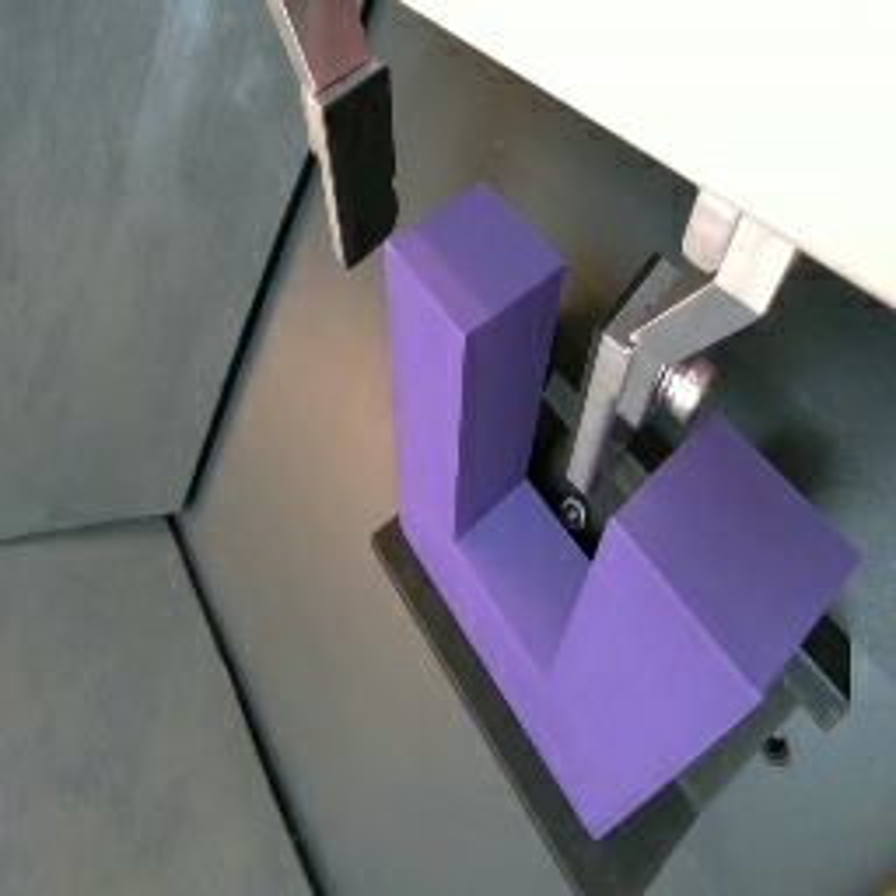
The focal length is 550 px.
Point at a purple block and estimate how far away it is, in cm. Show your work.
Pixel: (621, 670)
Edge pixels: (393, 363), (744, 715)
Size in the image = √((744 - 393)² + (715 - 363)²) = 497 px
Actual size ≈ 9.9 cm
Depth = focal length × actual size / size in the image = 550 × 9.9 / 497 = 11.0 cm
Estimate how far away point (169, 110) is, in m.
0.268
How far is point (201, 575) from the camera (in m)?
0.344
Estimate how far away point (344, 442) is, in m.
0.267
